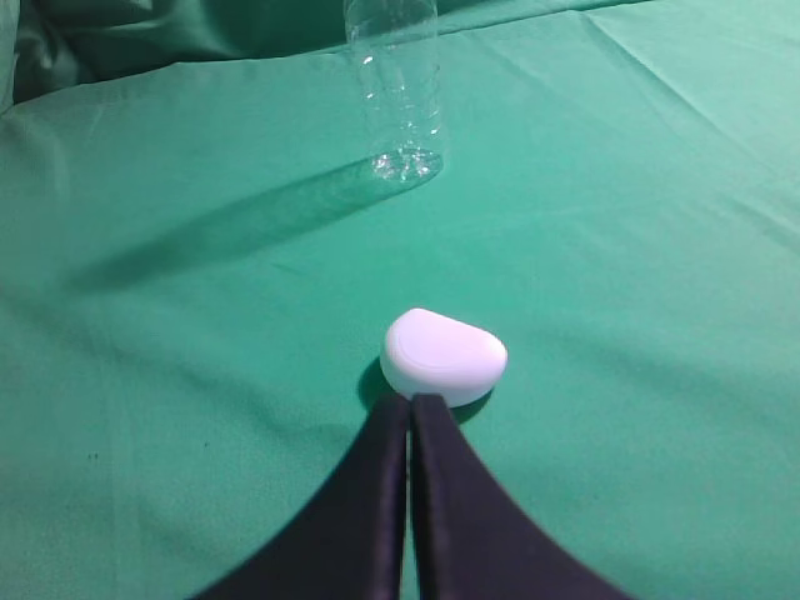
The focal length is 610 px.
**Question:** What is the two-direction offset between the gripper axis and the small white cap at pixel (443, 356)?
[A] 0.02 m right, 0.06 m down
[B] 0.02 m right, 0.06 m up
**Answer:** A

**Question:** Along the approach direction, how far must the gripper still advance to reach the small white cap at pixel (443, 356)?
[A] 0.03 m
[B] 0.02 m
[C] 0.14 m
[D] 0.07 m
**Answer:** C

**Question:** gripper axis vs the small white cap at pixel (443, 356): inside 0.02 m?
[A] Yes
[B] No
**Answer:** B

